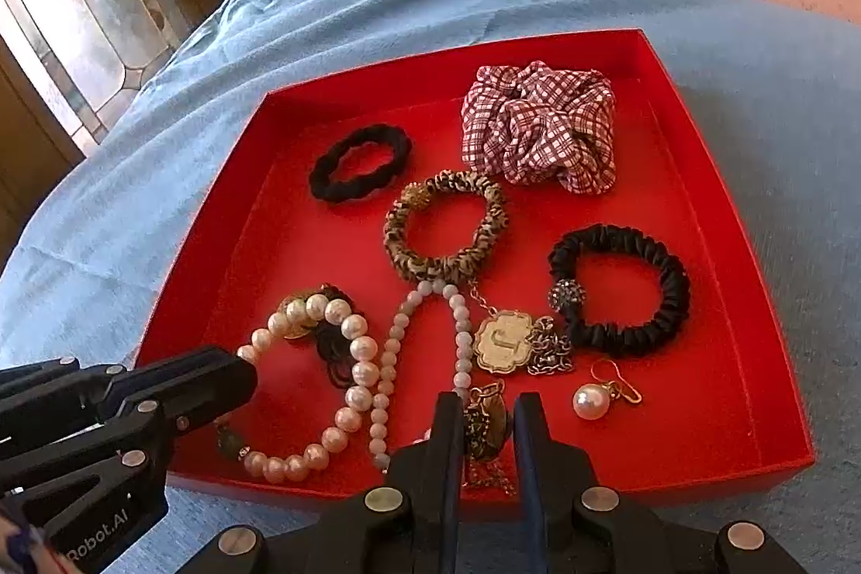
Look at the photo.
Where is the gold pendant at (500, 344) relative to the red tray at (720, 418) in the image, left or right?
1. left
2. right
1. left
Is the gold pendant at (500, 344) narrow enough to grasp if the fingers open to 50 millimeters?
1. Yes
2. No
1. Yes
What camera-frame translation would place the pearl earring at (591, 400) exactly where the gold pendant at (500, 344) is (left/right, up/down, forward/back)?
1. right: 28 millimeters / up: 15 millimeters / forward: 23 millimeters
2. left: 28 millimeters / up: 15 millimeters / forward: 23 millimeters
2. left: 28 millimeters / up: 15 millimeters / forward: 23 millimeters
